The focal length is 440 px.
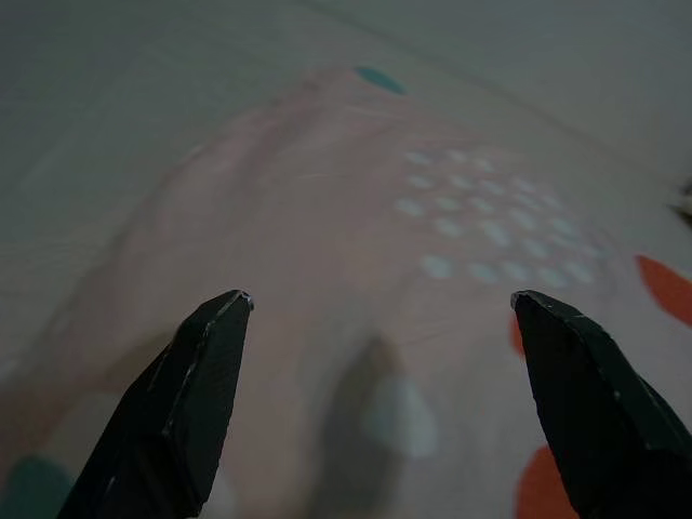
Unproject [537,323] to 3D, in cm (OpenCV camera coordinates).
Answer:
(4.4, 1.5, 10.2)

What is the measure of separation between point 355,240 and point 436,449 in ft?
0.272

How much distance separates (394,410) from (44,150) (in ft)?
1.176

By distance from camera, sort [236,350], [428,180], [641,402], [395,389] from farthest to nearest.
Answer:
[428,180]
[395,389]
[236,350]
[641,402]

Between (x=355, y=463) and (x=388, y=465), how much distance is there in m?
0.010

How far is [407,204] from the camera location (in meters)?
0.204

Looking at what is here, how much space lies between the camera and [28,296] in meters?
0.264

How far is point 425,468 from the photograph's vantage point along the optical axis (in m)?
0.134

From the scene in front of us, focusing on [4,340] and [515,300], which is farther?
[4,340]

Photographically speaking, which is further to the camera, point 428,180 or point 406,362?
point 428,180

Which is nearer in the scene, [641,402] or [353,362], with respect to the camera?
[641,402]

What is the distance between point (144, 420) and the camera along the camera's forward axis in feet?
0.228

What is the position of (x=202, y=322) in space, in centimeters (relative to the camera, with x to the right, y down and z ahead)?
(-3.0, 1.3, 8.9)

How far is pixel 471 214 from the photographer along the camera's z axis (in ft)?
0.696

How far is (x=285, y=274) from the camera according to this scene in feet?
0.533

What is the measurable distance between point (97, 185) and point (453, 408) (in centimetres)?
32.1

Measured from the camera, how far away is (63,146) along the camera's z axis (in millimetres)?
359

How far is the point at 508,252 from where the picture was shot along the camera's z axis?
0.659 ft

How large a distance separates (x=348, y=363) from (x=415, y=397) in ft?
0.082

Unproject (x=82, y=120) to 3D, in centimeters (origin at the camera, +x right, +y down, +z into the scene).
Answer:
(-23.8, -12.2, 38.8)

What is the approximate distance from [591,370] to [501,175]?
184 millimetres

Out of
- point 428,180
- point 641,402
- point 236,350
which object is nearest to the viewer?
point 641,402

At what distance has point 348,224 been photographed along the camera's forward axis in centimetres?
18.5
